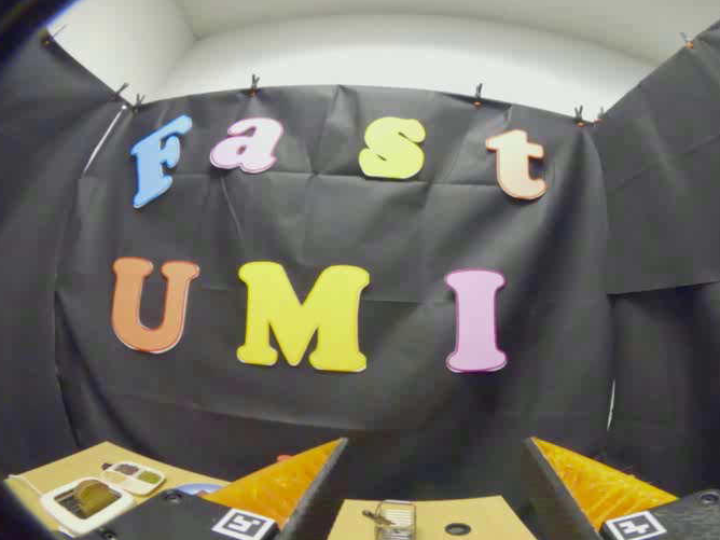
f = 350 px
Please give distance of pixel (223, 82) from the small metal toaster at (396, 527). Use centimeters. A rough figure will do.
It's about 192 centimeters.
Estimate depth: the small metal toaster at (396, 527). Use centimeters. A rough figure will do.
It's about 46 centimeters away.
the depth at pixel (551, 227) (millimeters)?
It's roughly 895 millimeters from the lens.
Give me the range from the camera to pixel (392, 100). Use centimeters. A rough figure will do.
The camera is 105 centimeters from pixel (392, 100).
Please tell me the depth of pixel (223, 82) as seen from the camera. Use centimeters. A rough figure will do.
133 centimeters from the camera.
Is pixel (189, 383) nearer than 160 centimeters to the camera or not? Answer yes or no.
yes
